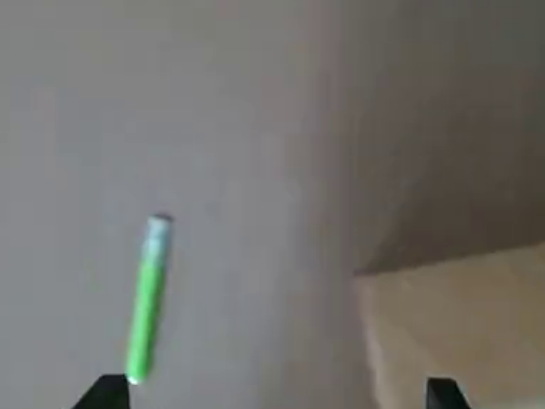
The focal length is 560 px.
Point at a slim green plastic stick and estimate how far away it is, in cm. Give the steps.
Location: (150, 281)
Edge pixels: (136, 384), (160, 216)
Apparent span = √((160 − 136)² + (384 − 216)²) = 170 px
Physical span ≈ 13.1 cm
Depth = focal length × physical span ÷ apparent span = 560 × 13.1 ÷ 170 = 43.2 cm
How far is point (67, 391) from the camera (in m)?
0.422
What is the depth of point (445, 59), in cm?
38.9
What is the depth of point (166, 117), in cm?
39.4
